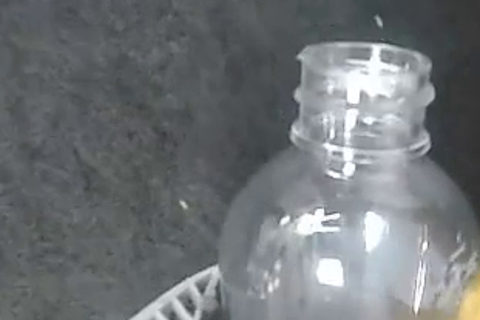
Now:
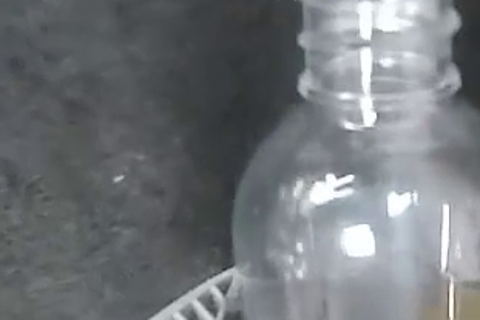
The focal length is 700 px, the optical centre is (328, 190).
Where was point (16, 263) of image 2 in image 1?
[65, 256]
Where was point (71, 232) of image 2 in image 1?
[125, 241]
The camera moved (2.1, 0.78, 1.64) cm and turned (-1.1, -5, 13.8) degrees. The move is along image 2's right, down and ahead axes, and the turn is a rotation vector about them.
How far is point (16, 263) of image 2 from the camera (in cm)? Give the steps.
Match in image 1: (65, 256)
Lens distortion: small
With the camera's turn undone = (65, 256) rotated by (1.1, 5, -13.8) degrees = (153, 293)
Shift in x = 153 - 16 = 137 px
Pixels from centre = 153 - 328 = -175 px
Depth = (focal length * move right - pixels from centre * move ahead) / shift = (700 * 2.1 - (-175) * 1.64) / 137 = (1470 - (-287)) / 137 = 1757 / 137 = 12.8 cm
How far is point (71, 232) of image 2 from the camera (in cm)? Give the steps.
Match in image 1: (125, 241)
Lens distortion: small
With the camera's turn undone = (125, 241) rotated by (1.1, 5, -13.8) degrees = (205, 265)
Shift in x = 205 - 71 = 134 px
Pixels from centre = 205 - 328 = -123 px
Depth = (focal length * move right - pixels from centre * move ahead) / shift = (700 * 2.1 - (-123) * 1.64) / 134 = (1470 - (-201.72)) / 134 = 1671.72 / 134 = 12.5 cm
